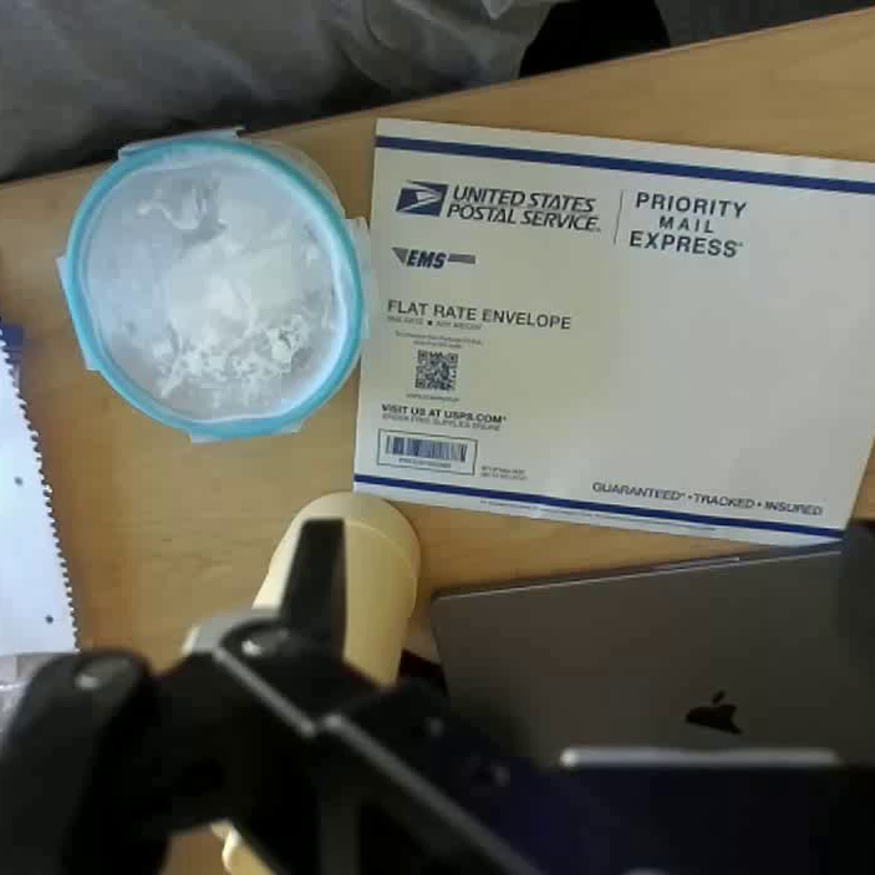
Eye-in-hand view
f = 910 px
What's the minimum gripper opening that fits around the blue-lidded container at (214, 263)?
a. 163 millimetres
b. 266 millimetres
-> a
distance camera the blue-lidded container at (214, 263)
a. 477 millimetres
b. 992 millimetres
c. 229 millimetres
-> a
